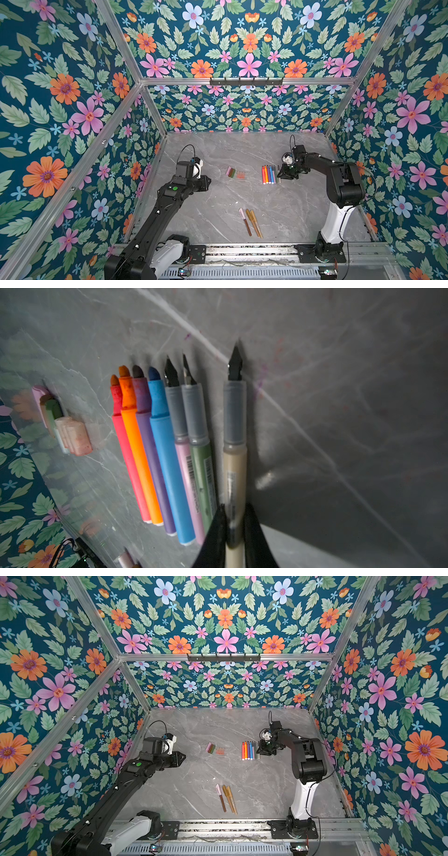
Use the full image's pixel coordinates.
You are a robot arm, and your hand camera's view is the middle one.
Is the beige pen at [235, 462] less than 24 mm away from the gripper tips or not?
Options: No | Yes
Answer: No
